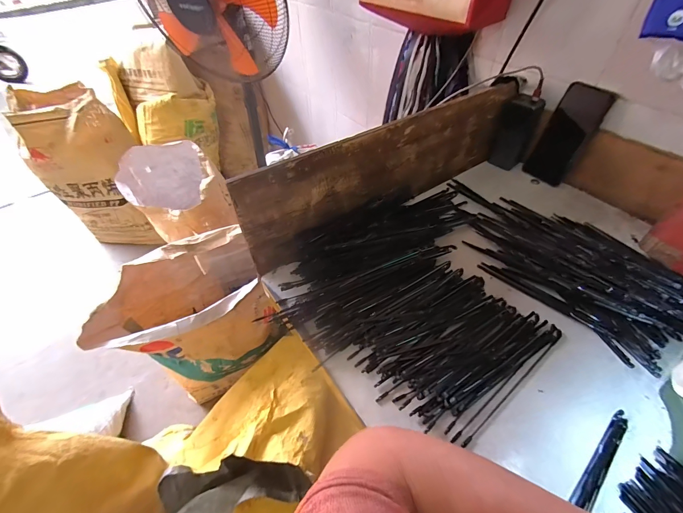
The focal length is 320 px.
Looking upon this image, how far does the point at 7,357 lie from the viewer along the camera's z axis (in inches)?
54.65

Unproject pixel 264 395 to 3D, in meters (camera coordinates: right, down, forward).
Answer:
(-0.151, 0.274, 0.631)

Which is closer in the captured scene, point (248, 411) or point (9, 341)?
point (248, 411)

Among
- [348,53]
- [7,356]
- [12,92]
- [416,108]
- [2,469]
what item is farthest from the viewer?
[7,356]

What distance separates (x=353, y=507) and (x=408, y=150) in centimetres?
48.6

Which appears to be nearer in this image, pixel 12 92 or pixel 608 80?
pixel 608 80

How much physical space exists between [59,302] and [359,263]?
6.542 feet

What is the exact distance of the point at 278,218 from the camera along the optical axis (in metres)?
0.438

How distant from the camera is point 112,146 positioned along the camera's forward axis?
1.219 metres

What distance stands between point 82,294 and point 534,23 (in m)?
2.244

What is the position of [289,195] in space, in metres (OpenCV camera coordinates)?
(-0.070, -0.083, 0.438)

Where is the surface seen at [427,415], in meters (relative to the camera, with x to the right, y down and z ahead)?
(0.093, 0.173, 0.347)

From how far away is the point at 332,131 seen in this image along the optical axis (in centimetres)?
125.7

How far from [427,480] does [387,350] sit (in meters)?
0.177

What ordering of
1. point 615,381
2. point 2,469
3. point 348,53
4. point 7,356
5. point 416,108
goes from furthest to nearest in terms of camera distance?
point 7,356 → point 348,53 → point 416,108 → point 2,469 → point 615,381

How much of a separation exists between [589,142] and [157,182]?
1185 millimetres

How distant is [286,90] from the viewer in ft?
4.478

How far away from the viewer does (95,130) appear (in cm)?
112.7

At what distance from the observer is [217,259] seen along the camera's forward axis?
86.7cm

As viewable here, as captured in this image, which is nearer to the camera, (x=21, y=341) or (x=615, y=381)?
(x=615, y=381)

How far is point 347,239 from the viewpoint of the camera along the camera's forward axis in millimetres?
495

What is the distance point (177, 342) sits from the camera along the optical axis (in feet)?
2.169

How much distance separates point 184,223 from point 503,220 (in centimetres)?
73.3
